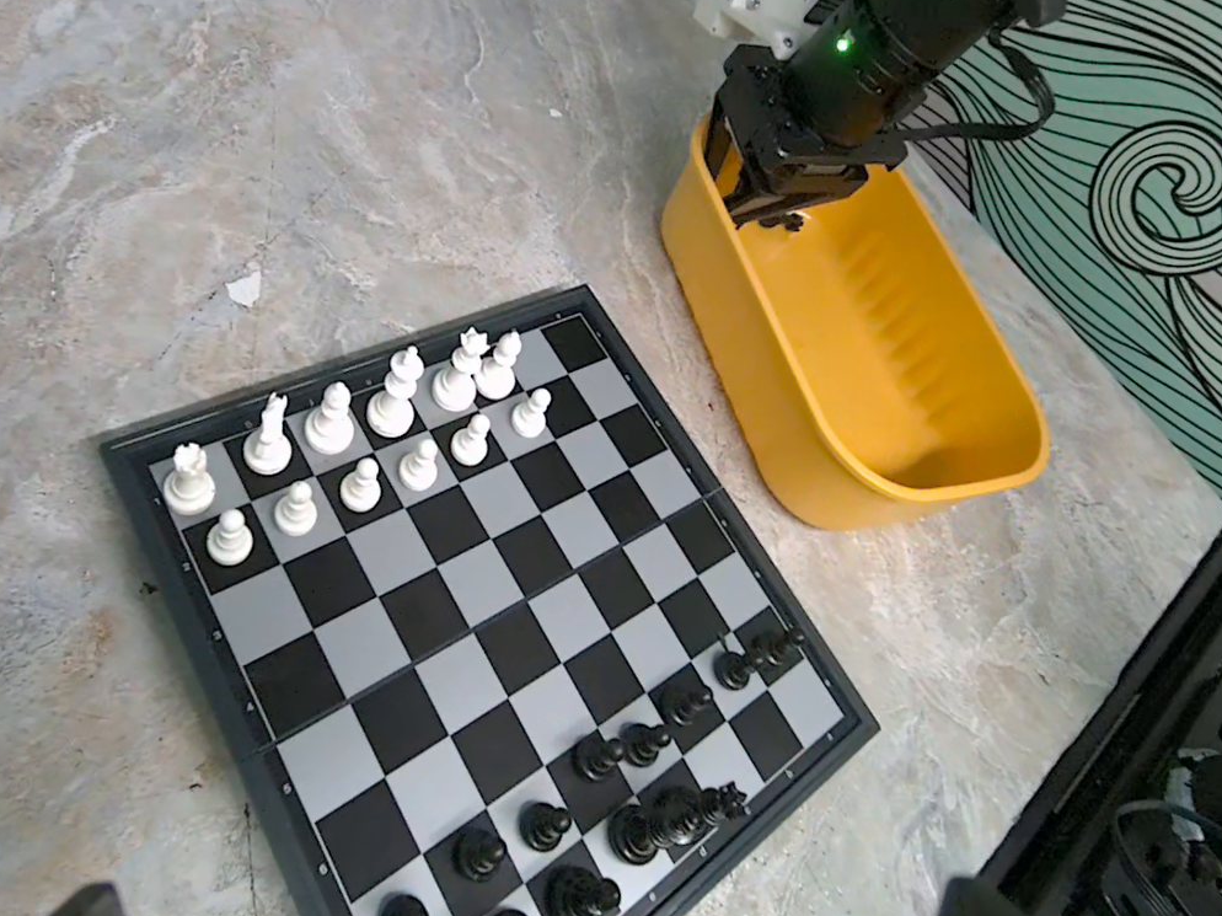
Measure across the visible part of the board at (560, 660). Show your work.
Actual size ≈ 24.6 cm
Opposite edges: (252, 800), (771, 565)
Apparent size = √((771 - 252)² + (800 - 565)²) = 570 px
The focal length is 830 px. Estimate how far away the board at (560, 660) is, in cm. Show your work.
Distance from the camera = focal length × actual size / apparent size = 830 × 24.6 / 570 = 35.8 cm
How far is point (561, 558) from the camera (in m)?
0.362
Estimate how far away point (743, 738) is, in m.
0.352
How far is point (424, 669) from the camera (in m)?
0.318
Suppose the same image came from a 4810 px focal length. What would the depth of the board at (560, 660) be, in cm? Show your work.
Distance from the camera = focal length × actual size / apparent size = 4810 × 24.6 / 570 = 207.6 cm
